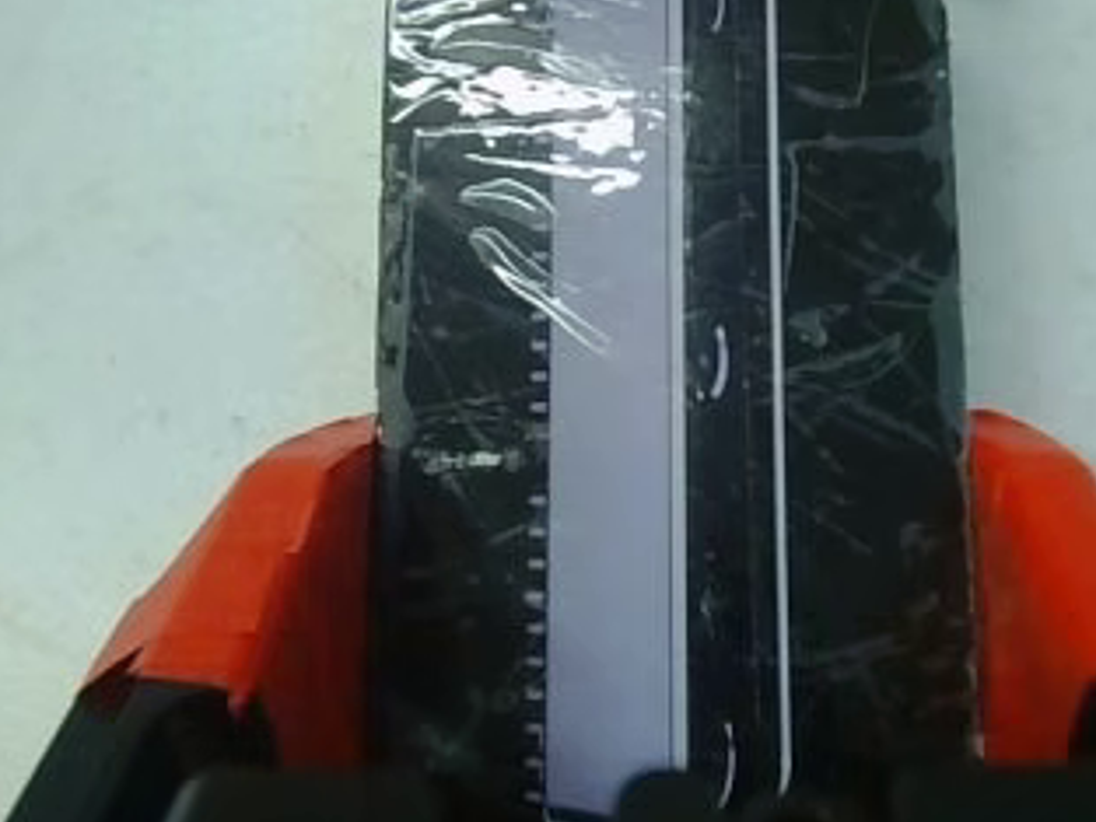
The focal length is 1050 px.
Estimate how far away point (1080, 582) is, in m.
0.087
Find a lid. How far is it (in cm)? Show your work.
Position in the image: (663, 295)
Edge pixels: (383, 333), (953, 309)
Apparent span = √((953 − 383)² + (333 − 309)²) = 571 px
True span ≈ 5.7 cm
Distance = focal length × true span / apparent span = 1050 × 5.7 / 571 = 10.5 cm
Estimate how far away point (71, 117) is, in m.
0.129
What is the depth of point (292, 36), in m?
0.129
